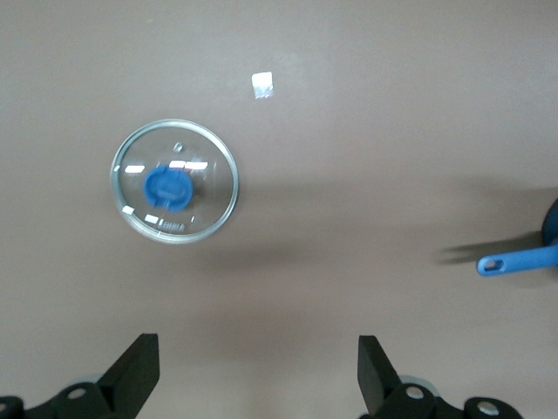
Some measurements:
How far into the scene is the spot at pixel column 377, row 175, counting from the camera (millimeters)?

~499 millimeters.

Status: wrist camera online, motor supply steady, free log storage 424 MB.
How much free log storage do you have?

424 MB

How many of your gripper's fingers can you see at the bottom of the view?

Two gripper fingers are visible.

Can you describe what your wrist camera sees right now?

I see a clear lid with a blue knob lying on a plain, pale surface. At the right edge, a blue handle attached to something dark is partly in view. My dark gripper fingers show along the bottom of the image.

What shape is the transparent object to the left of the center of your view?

It is round.

